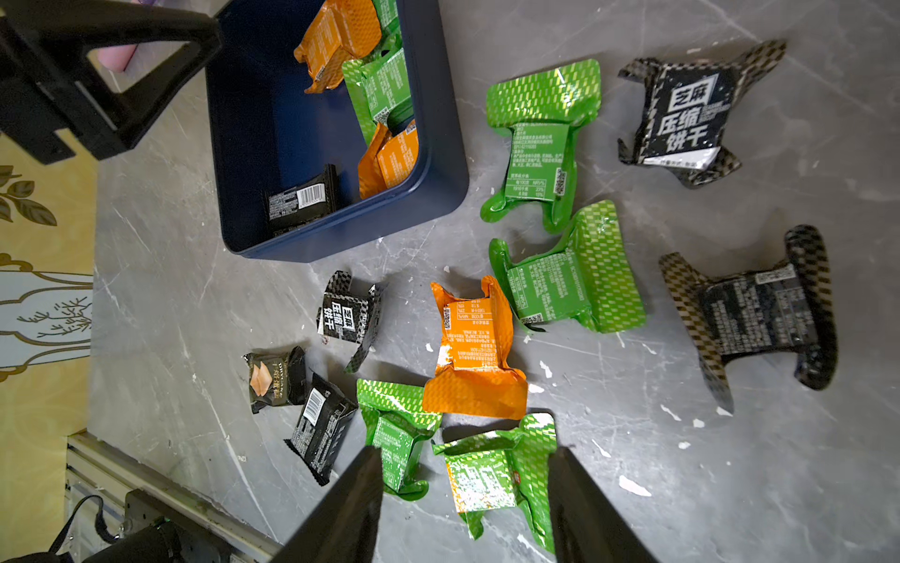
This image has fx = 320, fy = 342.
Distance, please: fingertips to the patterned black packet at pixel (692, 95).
0.178 metres.
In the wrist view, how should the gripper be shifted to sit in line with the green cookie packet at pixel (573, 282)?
0.064 metres right and 0.008 metres up.
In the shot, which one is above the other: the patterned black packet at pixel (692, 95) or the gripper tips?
The patterned black packet at pixel (692, 95).
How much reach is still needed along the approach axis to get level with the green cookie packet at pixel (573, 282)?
0.098 metres.
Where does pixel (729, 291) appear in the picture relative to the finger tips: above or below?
Above.
